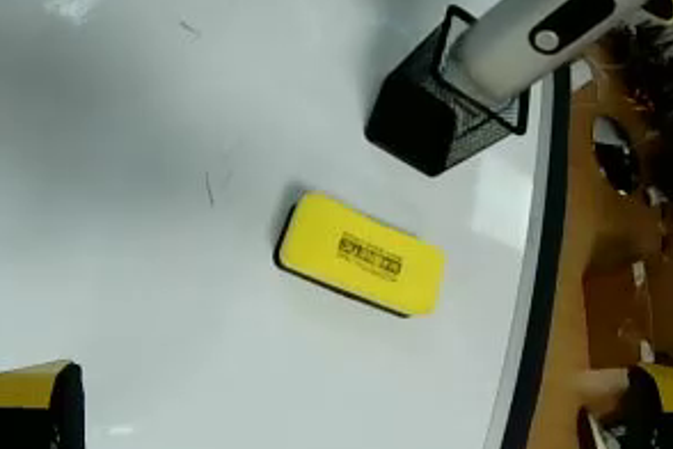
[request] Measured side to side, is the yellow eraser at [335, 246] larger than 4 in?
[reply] Nope
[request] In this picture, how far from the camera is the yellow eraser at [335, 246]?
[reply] Around 11.7 in
